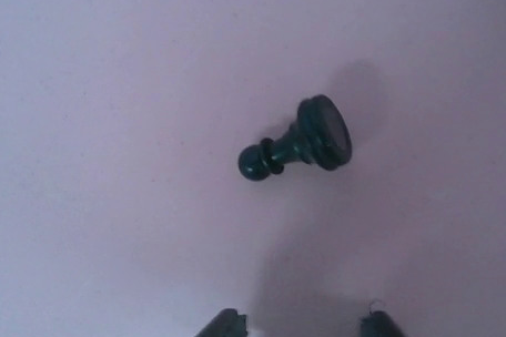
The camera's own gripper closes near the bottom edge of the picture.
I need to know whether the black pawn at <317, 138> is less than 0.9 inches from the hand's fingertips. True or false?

False

